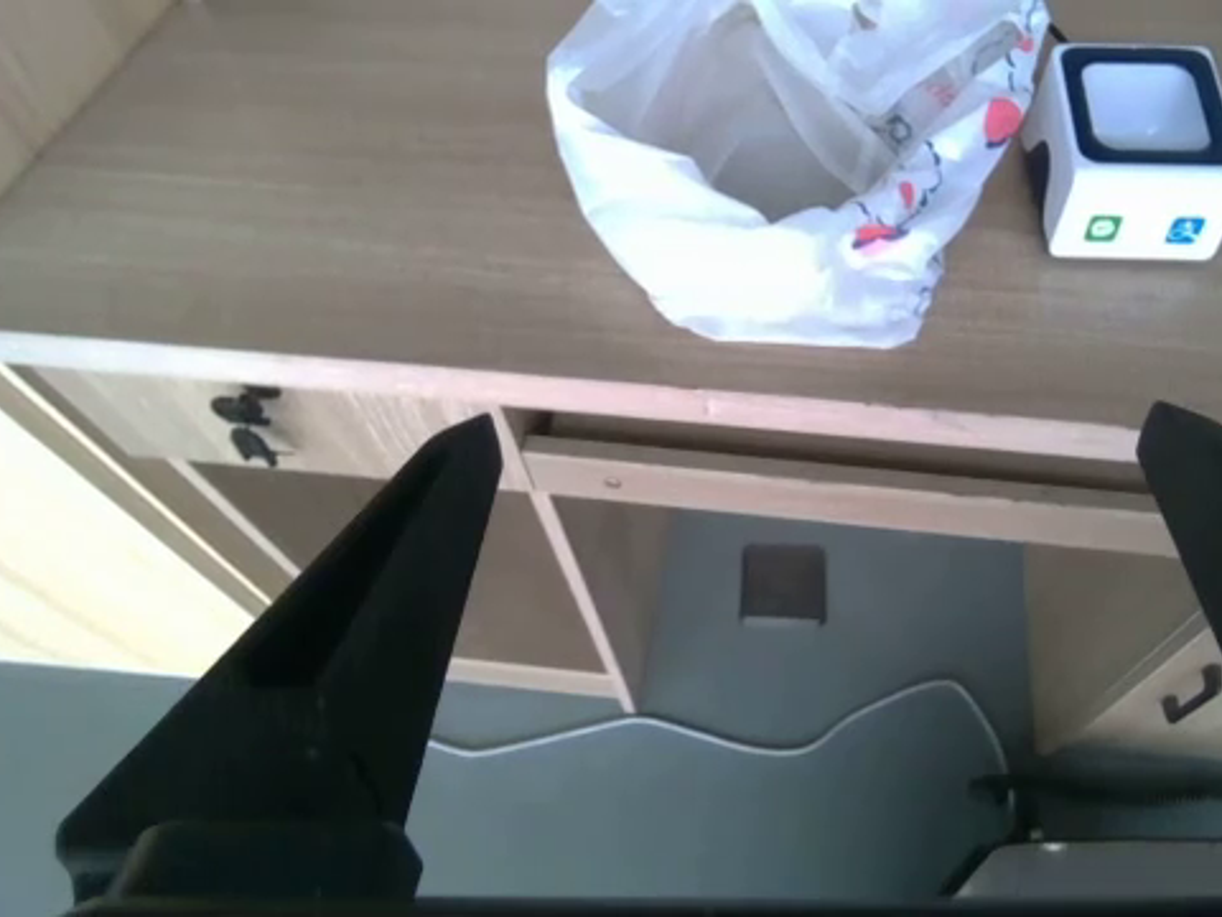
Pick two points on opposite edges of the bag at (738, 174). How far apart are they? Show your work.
Physical span ~ 22.4 cm
Edge pixels: (566, 174), (989, 174)
Span in pixels = 989 - 566 = 423 px
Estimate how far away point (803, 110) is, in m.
0.54
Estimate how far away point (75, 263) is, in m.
0.48
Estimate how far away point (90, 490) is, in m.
0.61
